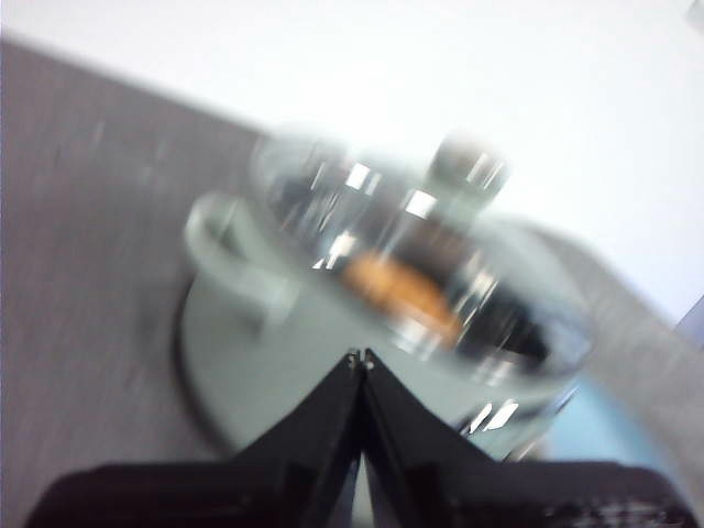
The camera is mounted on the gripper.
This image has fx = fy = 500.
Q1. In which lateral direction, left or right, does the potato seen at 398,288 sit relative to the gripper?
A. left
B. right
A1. B. right

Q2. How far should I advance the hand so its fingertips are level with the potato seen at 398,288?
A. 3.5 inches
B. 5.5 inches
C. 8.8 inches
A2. C. 8.8 inches

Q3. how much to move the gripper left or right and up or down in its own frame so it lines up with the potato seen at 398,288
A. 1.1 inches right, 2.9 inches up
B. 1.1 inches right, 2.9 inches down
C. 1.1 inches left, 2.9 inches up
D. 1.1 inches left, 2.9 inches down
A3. B. 1.1 inches right, 2.9 inches down

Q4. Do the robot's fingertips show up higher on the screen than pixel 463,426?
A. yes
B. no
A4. A. yes

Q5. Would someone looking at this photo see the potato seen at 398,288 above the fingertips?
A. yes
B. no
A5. A. yes

